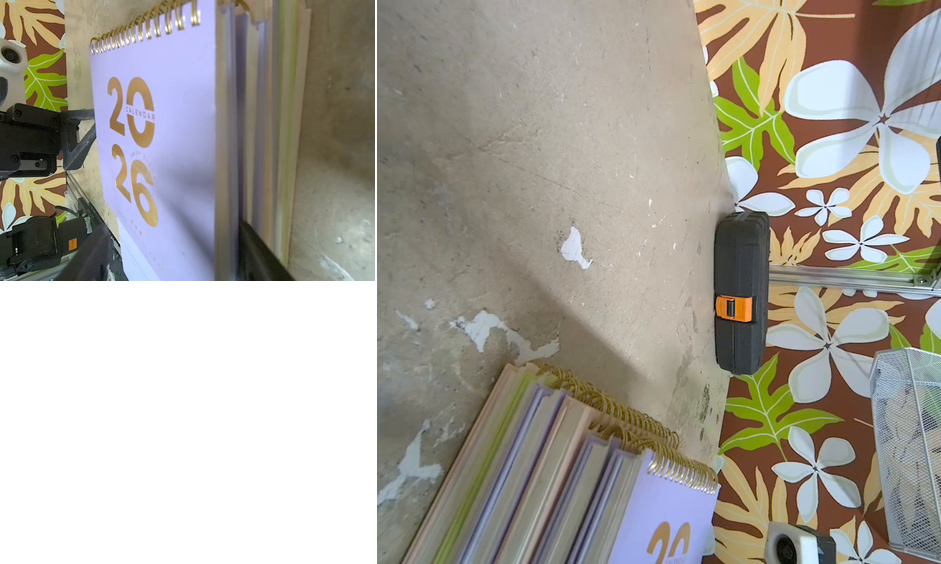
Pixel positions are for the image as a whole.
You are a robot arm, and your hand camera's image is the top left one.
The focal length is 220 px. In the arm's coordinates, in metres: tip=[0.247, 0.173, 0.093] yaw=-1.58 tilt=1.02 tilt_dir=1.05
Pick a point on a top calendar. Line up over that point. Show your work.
Top calendar: pixel (165, 137)
Spot straight below the gripper: (181, 232)
Offset right in the picture ~ -0.007 m
Offset up in the picture ~ 0.039 m
Picture right, in the arm's axes = (cos(yaw), sin(yaw)) = (cos(-1.58), sin(-1.58)) = (-0.009, -1.000)
Picture up, in the arm's axes = (-sin(yaw), cos(yaw)) = (1.000, -0.009)
Move = offset right * picture right + offset up * picture up = -0.007 * (-0.009, -1.000) + 0.039 * (1.000, -0.009) = (0.039, 0.007) m
New position = tip + move = (0.247, 0.173) + (0.039, 0.007) = (0.286, 0.180) m
Length of the move = sqrt(0.039**2 + 0.007**2) = 0.040 m
Lined up before moving (within 0.02 m)? 0.040 >= 0.02, so no
